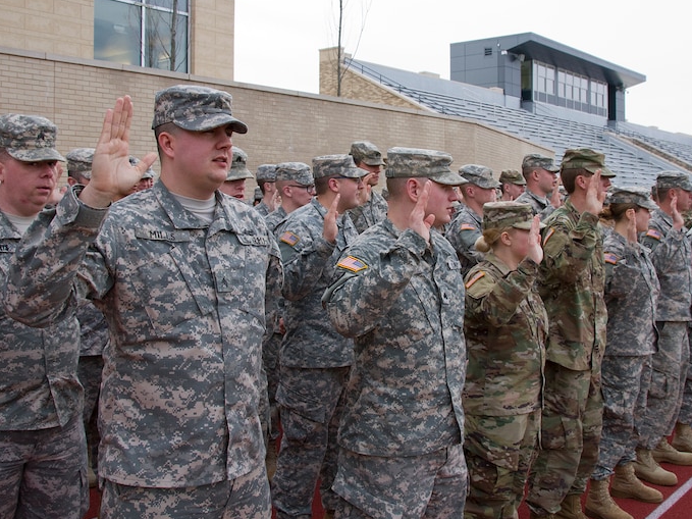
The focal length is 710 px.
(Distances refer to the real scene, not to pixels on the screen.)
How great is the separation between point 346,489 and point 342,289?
908 mm

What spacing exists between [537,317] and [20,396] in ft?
8.64

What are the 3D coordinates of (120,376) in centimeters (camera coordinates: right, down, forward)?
(-77, 40, 242)

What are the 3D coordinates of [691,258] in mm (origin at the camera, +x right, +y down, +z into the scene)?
(3137, -10, 6596)

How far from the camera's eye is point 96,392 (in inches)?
183

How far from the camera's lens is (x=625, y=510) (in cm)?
532

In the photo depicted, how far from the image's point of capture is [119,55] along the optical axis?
1530 centimetres

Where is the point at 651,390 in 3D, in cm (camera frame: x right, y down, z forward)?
(250, 107, 593)

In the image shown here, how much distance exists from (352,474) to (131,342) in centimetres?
129

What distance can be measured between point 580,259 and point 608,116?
45.3 m

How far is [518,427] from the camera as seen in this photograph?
150 inches

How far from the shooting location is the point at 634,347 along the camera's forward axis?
202 inches

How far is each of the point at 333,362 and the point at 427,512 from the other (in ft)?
4.31

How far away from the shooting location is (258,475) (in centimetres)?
259

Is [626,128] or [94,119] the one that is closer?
[94,119]

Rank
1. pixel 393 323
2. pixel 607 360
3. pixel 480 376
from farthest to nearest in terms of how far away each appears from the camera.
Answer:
pixel 607 360 → pixel 480 376 → pixel 393 323

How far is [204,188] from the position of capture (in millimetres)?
2595

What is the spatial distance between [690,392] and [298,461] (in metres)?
4.37

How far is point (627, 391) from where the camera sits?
515 cm

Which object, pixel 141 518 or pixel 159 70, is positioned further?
pixel 159 70

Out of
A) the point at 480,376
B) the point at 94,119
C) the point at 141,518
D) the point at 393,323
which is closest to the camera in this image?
the point at 141,518

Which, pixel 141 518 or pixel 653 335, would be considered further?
pixel 653 335

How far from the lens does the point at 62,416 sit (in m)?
3.02
